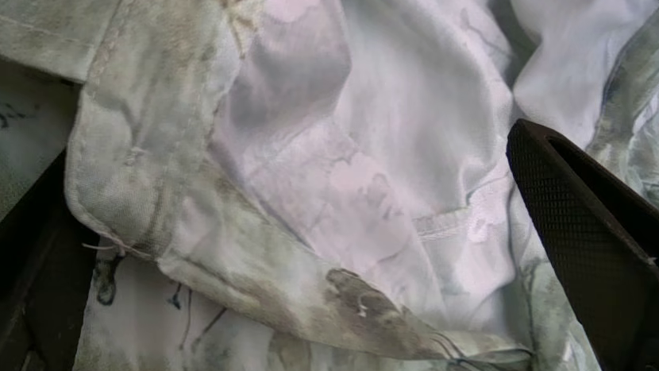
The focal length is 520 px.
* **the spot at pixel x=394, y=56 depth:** 20.7 centimeters
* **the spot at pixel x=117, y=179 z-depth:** 9.7 centimeters
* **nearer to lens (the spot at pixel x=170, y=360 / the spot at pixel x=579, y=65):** the spot at pixel x=170, y=360
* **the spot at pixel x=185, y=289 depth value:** 13.8 centimeters
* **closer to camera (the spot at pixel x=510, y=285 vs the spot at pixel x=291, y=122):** the spot at pixel x=291, y=122
